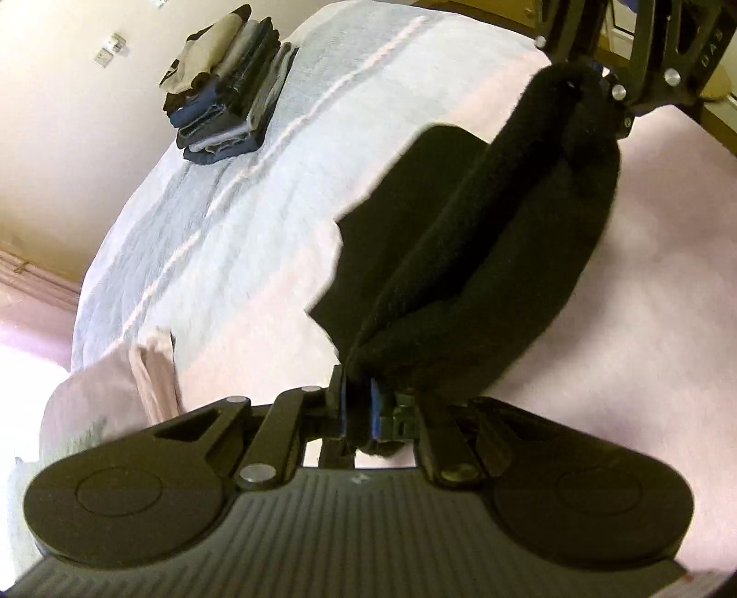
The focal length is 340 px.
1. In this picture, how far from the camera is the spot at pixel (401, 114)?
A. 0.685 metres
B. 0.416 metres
B.
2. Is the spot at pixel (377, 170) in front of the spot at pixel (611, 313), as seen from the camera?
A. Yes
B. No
B.
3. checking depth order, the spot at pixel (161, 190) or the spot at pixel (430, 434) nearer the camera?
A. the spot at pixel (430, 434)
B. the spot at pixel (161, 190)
A.
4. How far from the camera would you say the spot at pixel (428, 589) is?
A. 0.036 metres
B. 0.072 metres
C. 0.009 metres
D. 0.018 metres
A.
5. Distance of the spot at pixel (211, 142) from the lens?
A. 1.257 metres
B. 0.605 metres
B.
